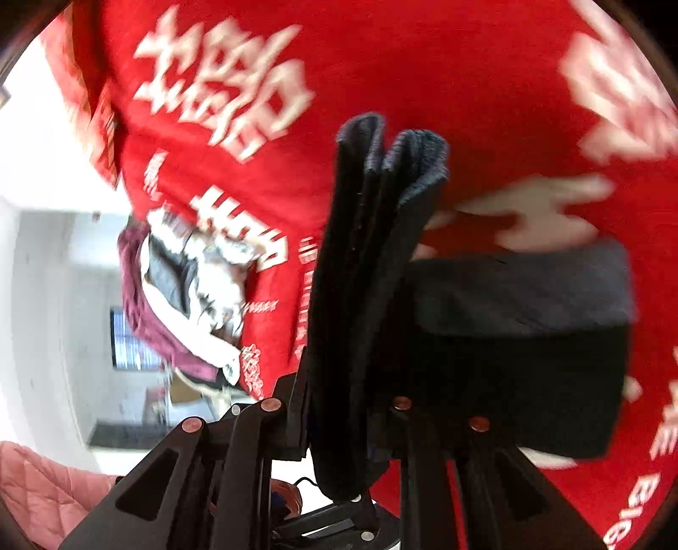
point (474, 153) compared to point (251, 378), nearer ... Point (474, 153)
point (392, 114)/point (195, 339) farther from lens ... Point (195, 339)
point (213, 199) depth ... 0.572 m
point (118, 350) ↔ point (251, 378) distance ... 4.188 m
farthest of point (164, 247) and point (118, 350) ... Point (118, 350)
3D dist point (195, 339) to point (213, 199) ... 0.471 m
